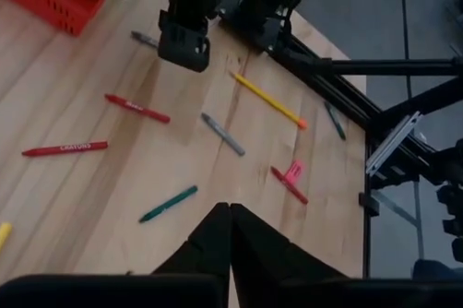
> To drag the red crayon at (118, 100) away from the centre of the photo, which way should it be pulled, right or left?
Left.
> To crop away whatever lies beyond the dark green crayon at (190, 192), on the side opposite the red crayon at (118, 100), which edge of the image would you trim, left or right?
Right.
> Suppose the photo is turned upside down. Does the grey crayon at (213, 124) end up nearer the bottom than the dark green crayon at (190, 192)?
Yes.
